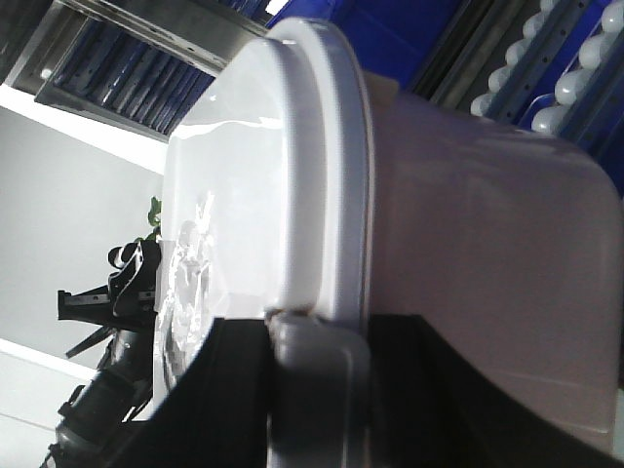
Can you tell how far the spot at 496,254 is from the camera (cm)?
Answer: roughly 13.3 centimeters
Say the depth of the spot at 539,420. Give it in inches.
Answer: roughly 2.9 inches
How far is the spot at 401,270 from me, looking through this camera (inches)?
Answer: roughly 4.5 inches
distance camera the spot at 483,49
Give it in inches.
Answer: roughly 26.2 inches
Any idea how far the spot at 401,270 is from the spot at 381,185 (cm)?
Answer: roughly 2.1 centimeters
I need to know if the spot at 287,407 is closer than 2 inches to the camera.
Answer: nope
